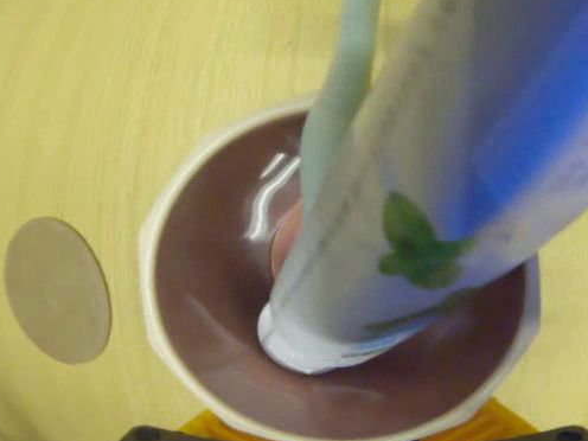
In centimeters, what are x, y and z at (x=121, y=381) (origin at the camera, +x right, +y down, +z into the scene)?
(-8.5, 8.6, 15.8)

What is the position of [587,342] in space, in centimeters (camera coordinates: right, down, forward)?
(12.3, 6.2, 12.5)

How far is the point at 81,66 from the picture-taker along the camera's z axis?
0.596ft

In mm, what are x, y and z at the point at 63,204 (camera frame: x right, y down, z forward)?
(-117, -8, 172)

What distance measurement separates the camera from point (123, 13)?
0.182m

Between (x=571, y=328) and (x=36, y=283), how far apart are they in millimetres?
257

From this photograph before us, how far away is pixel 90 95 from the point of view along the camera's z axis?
177mm

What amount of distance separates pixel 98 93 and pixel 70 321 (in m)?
0.131

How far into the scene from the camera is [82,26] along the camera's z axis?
0.614 ft

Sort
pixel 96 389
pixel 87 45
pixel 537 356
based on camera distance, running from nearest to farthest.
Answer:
pixel 537 356
pixel 96 389
pixel 87 45

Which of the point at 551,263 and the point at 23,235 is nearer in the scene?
the point at 551,263

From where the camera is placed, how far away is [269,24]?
0.166 meters

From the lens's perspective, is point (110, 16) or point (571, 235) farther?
point (110, 16)

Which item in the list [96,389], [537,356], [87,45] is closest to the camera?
[537,356]

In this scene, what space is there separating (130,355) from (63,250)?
2.59 inches

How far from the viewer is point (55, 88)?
0.183 meters

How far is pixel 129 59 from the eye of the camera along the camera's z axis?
17.6 centimetres

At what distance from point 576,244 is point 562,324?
0.039 m

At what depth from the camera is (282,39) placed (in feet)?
0.537

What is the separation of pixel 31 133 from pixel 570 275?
0.283m

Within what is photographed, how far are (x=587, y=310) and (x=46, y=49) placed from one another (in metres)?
0.336

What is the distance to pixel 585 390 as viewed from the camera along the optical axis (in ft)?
0.402

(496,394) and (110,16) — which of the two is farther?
(110,16)
